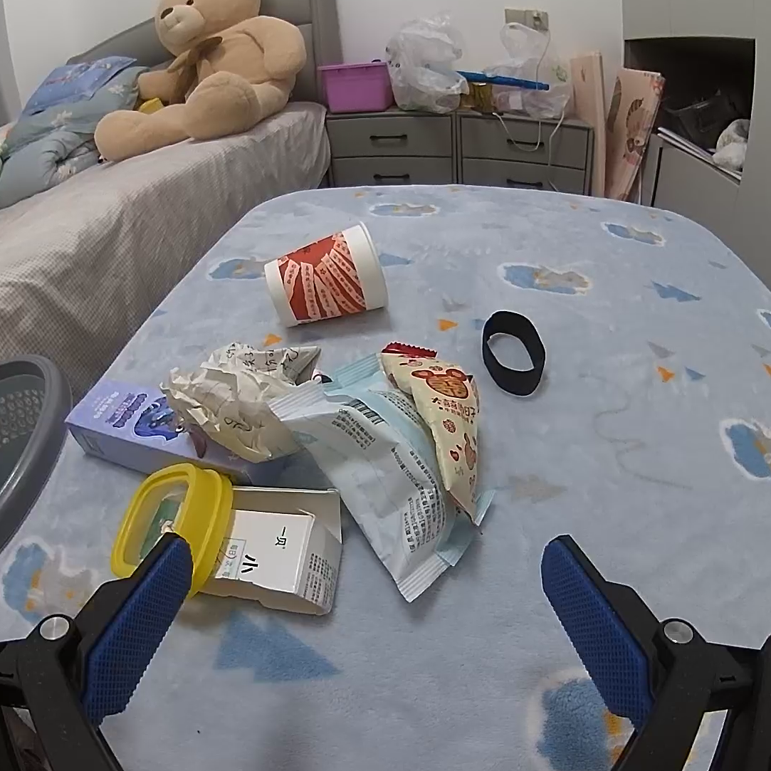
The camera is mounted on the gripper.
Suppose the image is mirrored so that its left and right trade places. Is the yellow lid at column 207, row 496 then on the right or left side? Right.
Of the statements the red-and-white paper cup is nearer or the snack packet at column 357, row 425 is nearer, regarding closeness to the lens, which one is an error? The red-and-white paper cup is nearer.
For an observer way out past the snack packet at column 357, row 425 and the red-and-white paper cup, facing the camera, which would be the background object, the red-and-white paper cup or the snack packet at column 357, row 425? The snack packet.
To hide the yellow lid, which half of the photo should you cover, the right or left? Left.
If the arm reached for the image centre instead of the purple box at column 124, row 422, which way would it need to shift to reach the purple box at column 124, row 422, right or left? Left.
